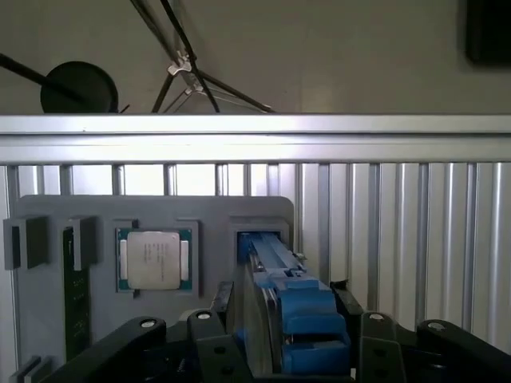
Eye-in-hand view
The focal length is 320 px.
Operator: narrower than 0.05 metres, the small square white-silver chip?
Options: Yes | No
Robot: Yes
